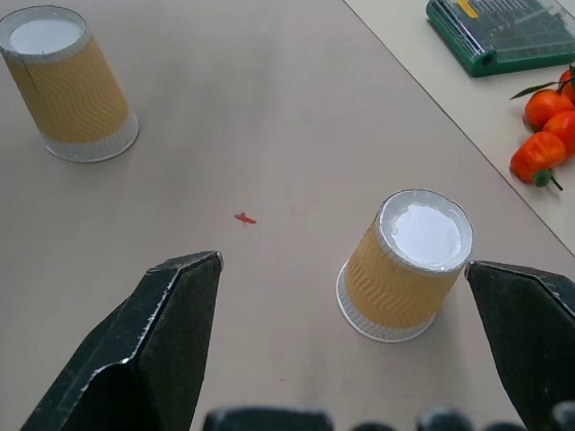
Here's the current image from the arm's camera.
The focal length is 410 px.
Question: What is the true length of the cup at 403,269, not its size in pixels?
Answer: I'd guess 10.0 centimeters.

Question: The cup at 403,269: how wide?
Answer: I'd estimate 5.6 centimeters.

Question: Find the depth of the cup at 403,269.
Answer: Estimated at 21.3 centimeters.

